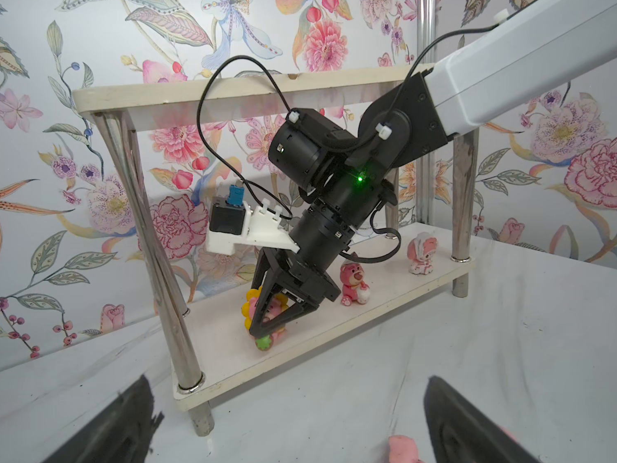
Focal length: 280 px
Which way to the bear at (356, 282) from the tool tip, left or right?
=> From what I can see, right.
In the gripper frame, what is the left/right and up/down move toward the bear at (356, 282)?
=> It's 9.9 centimeters right and 14.2 centimeters down in the gripper's frame.
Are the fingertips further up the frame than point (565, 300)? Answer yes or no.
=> No.
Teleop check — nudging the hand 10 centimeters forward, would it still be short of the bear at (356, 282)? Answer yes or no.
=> yes
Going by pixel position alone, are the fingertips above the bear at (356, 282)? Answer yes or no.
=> No.
